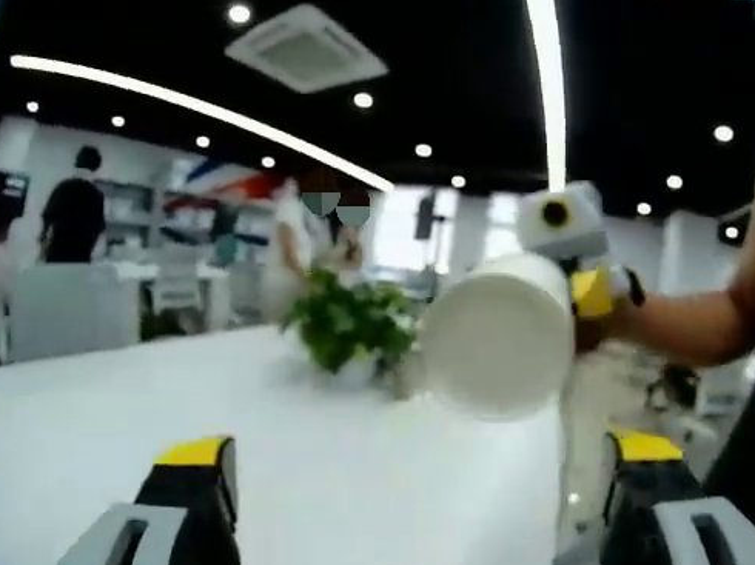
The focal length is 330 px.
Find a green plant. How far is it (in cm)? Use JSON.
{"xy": [341, 322], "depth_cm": 74.4}
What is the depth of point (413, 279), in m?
6.14
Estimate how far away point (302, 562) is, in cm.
29.1
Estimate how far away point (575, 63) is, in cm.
194.3
